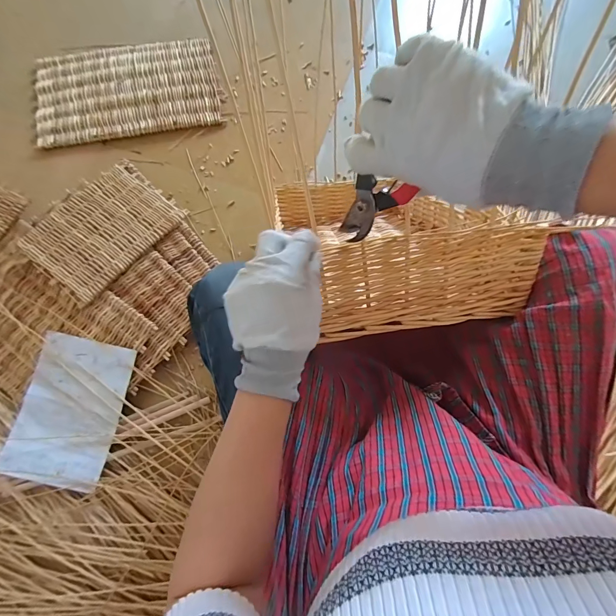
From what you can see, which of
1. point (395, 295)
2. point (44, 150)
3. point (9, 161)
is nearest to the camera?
point (395, 295)

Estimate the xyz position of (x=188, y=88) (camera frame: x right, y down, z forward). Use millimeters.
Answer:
(-349, -639, 988)

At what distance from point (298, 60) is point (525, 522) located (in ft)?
3.929

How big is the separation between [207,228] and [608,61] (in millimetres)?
1305

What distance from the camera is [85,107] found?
3.195 ft

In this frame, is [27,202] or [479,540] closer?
[479,540]

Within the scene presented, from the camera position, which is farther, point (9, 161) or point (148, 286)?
point (9, 161)

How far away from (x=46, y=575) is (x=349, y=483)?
0.717 m

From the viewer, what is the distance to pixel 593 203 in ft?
0.681

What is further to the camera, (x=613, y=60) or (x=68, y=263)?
(x=613, y=60)

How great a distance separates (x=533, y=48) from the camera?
1.040 meters

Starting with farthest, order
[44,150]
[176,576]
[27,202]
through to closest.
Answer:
[44,150] → [27,202] → [176,576]

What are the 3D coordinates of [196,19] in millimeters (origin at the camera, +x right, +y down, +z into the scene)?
(-361, -934, 1098)

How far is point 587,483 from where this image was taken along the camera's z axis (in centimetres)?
41.8

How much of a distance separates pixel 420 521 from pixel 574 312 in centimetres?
33.4

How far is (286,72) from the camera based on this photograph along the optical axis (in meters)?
1.024

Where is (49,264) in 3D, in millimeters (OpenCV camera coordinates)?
(-609, -102, 801)

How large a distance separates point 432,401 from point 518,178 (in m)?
0.306

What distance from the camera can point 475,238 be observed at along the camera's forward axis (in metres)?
0.417

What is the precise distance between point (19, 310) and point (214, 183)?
57.1 cm

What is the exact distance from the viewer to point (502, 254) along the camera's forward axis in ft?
1.439

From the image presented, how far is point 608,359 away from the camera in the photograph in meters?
0.407

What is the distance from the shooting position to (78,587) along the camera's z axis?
669mm
